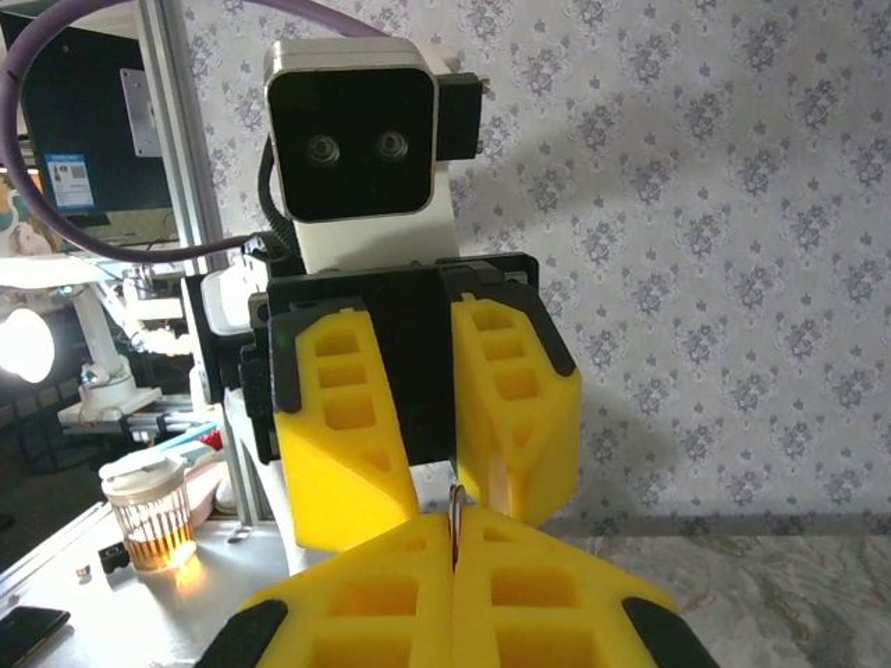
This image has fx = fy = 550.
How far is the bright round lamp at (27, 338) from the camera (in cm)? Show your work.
True size ~ 12.6 cm
Edges: (27, 309), (27, 380)
Size in the image = 380 - 309 = 71 px
Distance = focal length * true size / size in the image = 550 * 12.6 / 71 = 97.6 cm
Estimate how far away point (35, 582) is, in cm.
67.9
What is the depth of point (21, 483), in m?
2.675
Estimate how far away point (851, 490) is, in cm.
67.3
